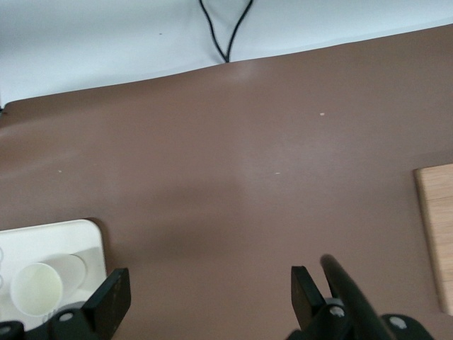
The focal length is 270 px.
**What forward distance along the tool axis separates the fingertips from the cup? Tell me briefly.**
About 8.6 inches, forward only.

**Seen from my wrist camera, is the cup above or below my line, and how far? Answer in a sentence.**
You need 5.2 inches down.

**right shift needed to reach the cup?**
no

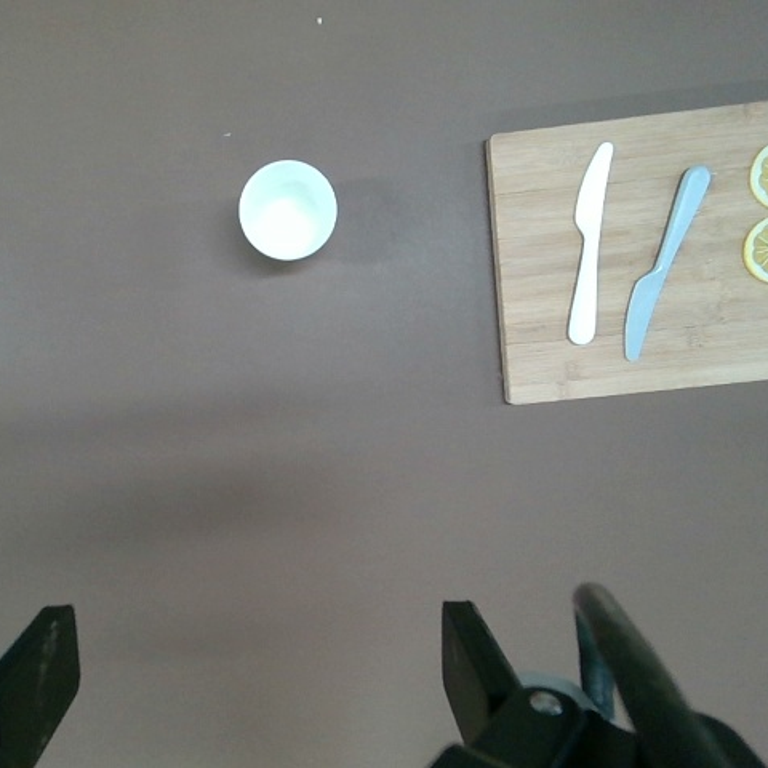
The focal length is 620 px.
**What forward distance along the tool axis separates the fingertips from the cup? Tell me briefly.**
About 15.9 inches, forward only.

**Seen from my wrist camera, is the cup above or below my line, and how far? Answer in a sentence.**
You need 7.0 inches up.

